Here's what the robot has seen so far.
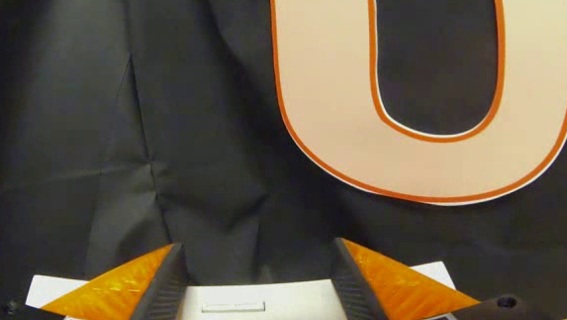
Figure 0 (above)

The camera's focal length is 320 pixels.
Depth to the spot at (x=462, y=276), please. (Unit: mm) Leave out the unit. 312
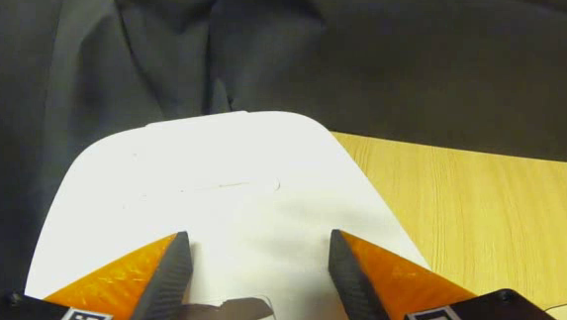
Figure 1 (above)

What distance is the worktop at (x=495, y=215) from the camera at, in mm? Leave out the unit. 320
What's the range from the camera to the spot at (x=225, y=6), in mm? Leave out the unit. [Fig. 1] 321
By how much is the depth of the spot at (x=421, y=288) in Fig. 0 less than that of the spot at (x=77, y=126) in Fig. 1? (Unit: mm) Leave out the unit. 291
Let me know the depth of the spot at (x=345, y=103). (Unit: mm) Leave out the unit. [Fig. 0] 300
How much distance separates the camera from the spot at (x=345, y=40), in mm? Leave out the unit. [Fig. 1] 278
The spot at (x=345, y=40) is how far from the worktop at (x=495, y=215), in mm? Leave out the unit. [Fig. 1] 293
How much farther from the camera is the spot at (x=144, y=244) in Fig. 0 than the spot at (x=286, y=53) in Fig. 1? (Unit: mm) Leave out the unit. 188
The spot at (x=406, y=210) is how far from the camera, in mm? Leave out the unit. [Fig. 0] 305
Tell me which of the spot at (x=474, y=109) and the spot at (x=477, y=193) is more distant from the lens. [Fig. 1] spot at (x=477, y=193)
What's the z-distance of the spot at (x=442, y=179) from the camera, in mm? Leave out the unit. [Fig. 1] 349
